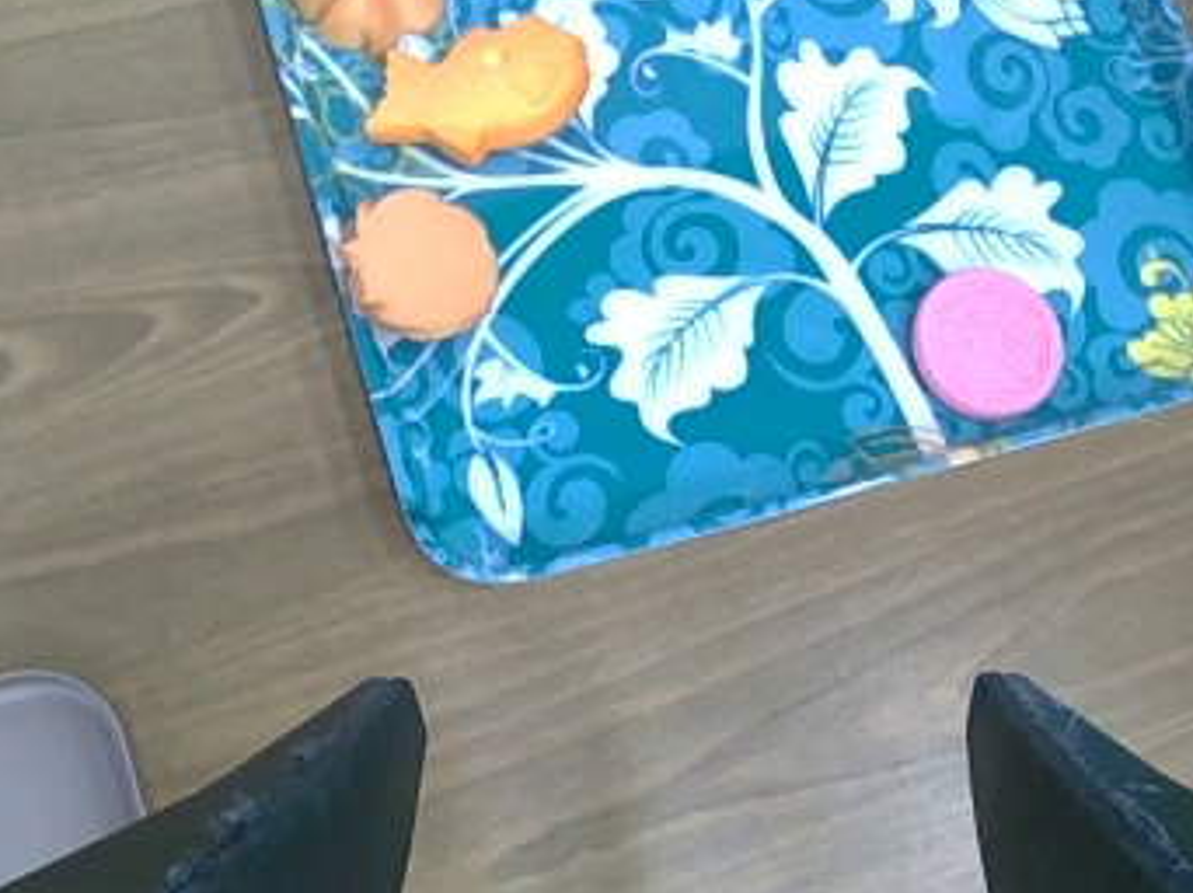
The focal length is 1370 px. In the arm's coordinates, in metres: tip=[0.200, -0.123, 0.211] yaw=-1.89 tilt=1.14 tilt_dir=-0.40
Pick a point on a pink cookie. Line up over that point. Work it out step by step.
Pink cookie: at (985, 329)
Spot straight below the gripper: (562, 816)
Offset right in the picture ≈ 0.116 m
Offset up in the picture ≈ 0.134 m
Picture right, in the arm's axes = (cos(yaw), sin(yaw)) = (cos(-1.89), sin(-1.89)) = (-0.314, -0.949)
Picture up, in the arm's axes = (-sin(yaw), cos(yaw)) = (0.949, -0.314)
Move = offset right × picture right + offset up × picture up = 0.116 × (-0.314, -0.949) + 0.134 × (0.949, -0.314) = (0.091, -0.152) m
Goal = tip + move = (0.200, -0.123) + (0.091, -0.152) = (0.291, -0.275) m
Length of the move = √(0.091² + (-0.152)²) = 0.177 m
Lined up already (within 0.02 m)? 0.177 ≥ 0.02, so no
